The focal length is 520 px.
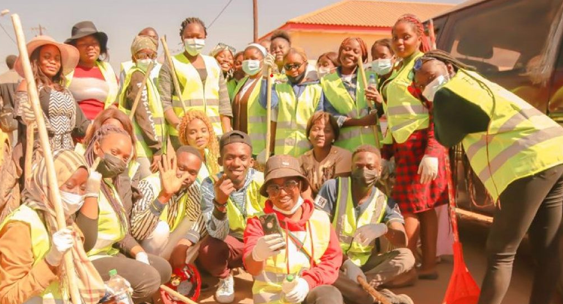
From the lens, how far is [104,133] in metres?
3.30

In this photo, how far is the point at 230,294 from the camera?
143 inches

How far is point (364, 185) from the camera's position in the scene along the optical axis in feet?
12.2

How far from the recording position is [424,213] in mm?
3908

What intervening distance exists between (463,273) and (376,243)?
3.25 feet

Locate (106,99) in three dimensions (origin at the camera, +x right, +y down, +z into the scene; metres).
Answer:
(-1.57, -0.47, 4.60)

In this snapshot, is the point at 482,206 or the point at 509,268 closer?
the point at 509,268

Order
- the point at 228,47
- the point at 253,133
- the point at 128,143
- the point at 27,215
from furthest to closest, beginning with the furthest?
the point at 228,47, the point at 253,133, the point at 128,143, the point at 27,215

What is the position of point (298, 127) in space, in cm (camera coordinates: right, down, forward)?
(15, -21, 454)

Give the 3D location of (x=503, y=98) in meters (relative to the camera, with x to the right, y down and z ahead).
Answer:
(1.17, -0.28, 2.74)

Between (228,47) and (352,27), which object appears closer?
(228,47)

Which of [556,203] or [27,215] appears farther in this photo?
[556,203]

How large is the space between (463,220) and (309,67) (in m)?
2.49

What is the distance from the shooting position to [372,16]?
2766 centimetres

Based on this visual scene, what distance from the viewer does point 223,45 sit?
20.4 feet

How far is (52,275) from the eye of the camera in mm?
2226

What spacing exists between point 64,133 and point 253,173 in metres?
1.45

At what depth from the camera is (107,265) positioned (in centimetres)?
304

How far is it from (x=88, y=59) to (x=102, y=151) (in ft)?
5.21

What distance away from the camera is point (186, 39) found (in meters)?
4.82

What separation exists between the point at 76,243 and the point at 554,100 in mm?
3068

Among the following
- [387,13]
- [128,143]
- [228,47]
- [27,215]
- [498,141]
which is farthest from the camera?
[387,13]

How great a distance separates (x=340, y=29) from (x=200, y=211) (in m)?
22.0
